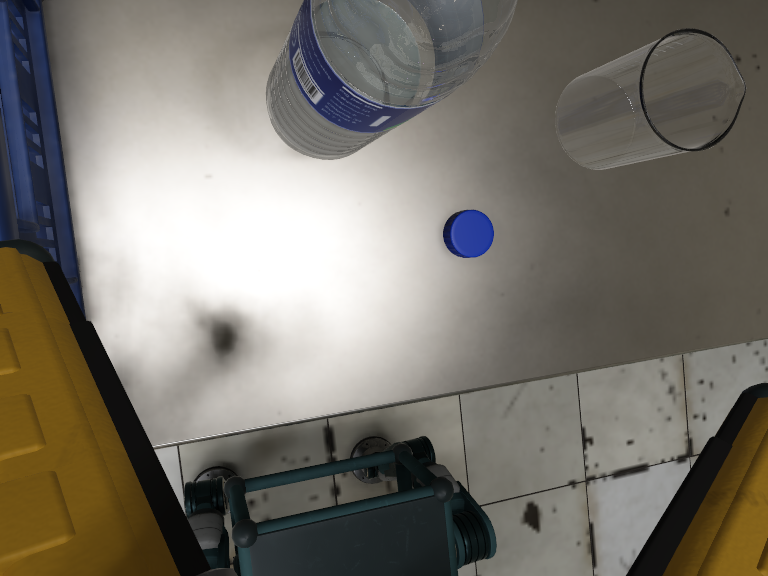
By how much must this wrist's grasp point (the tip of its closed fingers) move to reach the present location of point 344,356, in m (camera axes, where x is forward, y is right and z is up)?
(0.313, -0.027, -0.027)

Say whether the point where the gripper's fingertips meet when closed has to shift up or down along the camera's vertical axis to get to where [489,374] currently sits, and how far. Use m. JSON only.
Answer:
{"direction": "down", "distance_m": 0.043}

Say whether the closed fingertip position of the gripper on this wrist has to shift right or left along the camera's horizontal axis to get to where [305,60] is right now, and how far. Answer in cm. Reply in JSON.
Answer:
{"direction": "left", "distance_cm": 3.5}

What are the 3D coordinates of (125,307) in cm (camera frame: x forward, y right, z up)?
(39.1, -15.2, -1.1)

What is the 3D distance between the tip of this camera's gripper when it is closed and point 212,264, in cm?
30.8

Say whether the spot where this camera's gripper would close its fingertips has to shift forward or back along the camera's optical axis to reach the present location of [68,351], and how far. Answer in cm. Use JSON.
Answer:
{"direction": "back", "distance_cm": 3.3}

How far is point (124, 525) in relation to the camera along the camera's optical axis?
0.064 metres

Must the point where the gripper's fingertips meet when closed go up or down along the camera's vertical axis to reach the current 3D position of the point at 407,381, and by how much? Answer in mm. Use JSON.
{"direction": "down", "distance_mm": 45}

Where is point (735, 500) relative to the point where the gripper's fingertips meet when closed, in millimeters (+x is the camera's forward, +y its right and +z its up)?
(-33, 43, -10)

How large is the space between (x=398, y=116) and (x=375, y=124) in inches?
0.74

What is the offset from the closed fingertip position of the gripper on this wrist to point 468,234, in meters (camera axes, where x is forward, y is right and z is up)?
(0.320, 0.054, 0.052)

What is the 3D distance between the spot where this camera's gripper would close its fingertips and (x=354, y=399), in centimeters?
32.2

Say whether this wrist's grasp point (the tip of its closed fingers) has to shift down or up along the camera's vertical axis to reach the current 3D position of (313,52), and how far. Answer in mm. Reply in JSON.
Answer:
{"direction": "up", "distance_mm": 111}

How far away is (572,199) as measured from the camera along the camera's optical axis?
474mm

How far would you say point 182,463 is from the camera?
1275 mm

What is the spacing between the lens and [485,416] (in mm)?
1456

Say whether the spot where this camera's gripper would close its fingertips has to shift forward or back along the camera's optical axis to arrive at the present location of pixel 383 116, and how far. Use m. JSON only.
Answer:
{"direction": "forward", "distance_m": 0.163}

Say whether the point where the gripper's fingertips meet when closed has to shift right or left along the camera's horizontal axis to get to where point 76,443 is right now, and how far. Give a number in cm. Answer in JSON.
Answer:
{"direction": "left", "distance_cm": 3.5}

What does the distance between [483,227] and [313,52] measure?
0.679 ft
